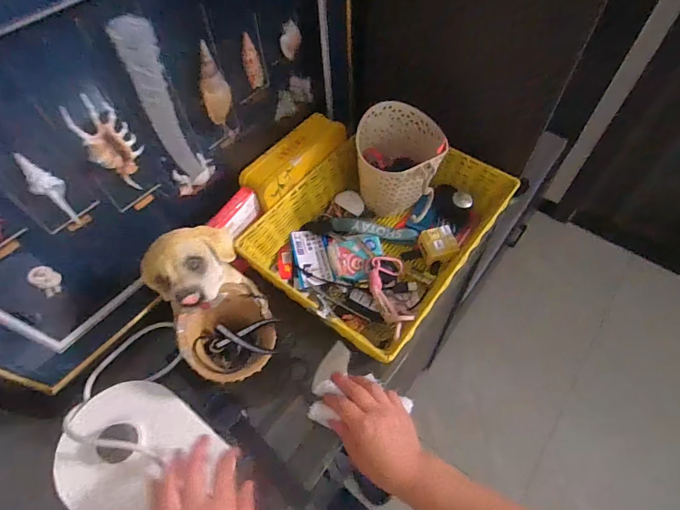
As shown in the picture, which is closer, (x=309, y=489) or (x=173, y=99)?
(x=173, y=99)

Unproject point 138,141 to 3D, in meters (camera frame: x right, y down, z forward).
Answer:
(-0.220, -0.124, 0.442)

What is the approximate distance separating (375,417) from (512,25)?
1.688 feet

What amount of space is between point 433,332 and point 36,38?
49.59 inches

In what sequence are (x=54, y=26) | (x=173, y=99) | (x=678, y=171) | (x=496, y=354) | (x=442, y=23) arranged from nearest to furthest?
(x=54, y=26) → (x=173, y=99) → (x=442, y=23) → (x=678, y=171) → (x=496, y=354)

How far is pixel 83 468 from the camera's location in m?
0.44

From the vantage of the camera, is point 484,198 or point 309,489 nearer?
point 484,198

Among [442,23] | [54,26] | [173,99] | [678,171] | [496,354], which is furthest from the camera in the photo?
[496,354]

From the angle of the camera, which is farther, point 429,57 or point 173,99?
point 429,57

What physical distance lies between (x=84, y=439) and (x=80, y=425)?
2.3 cm

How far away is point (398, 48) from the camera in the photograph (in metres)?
0.60

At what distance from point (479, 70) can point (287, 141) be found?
287 millimetres

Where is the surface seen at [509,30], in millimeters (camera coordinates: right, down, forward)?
(223, -294, 503)

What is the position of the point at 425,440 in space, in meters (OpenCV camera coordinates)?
(0.289, 0.624, 1.312)

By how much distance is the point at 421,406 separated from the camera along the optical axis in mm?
1341

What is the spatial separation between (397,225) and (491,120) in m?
0.20

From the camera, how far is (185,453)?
392mm

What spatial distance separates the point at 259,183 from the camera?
52.5cm

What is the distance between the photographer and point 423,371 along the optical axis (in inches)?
53.93

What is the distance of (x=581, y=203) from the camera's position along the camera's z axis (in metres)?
1.53

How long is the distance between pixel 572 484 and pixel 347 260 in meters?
1.23

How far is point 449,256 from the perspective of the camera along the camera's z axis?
0.55m

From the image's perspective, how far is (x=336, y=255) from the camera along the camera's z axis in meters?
0.56
